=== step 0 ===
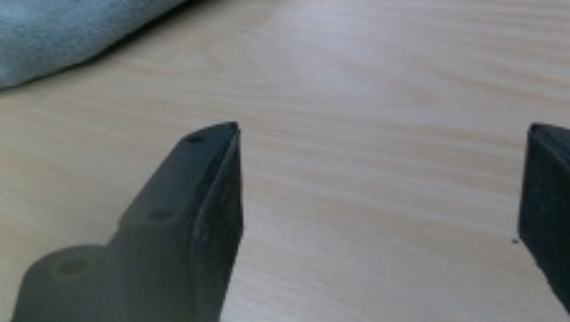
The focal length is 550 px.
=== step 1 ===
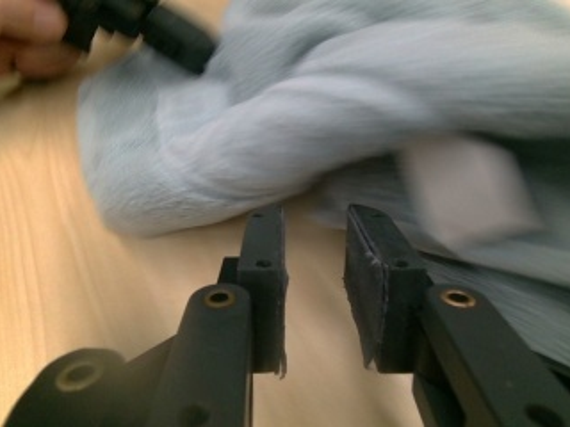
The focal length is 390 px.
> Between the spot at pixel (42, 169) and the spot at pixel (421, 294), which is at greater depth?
The spot at pixel (42, 169)
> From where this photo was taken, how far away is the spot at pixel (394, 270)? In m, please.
~0.077 m
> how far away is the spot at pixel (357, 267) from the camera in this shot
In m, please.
~0.095 m
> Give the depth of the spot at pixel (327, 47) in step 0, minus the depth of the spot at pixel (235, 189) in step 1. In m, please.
0.068 m
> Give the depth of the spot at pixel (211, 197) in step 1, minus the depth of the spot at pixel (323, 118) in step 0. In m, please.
-0.033 m
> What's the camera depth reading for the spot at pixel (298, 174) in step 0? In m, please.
~0.186 m
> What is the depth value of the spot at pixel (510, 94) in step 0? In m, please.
~0.185 m
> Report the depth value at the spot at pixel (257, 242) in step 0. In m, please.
~0.173 m
